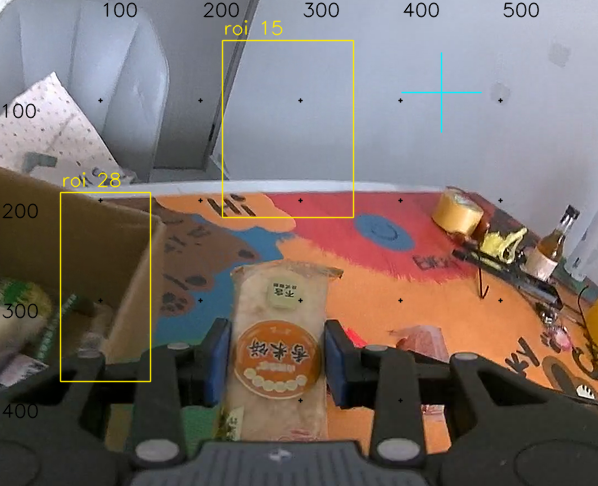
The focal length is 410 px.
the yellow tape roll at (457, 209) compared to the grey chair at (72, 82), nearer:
The yellow tape roll.
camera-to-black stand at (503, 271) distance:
58.3 cm.
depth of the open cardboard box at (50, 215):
22.5 cm.
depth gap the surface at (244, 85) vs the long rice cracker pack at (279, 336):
177.1 cm.
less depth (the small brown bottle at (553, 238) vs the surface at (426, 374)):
The surface at (426, 374).
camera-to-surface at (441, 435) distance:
29.4 cm.
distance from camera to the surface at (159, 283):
24.4 cm.
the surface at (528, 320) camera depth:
51.0 cm.
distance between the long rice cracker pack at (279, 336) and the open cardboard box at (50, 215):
18.1 cm.
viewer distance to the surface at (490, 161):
100.6 cm.
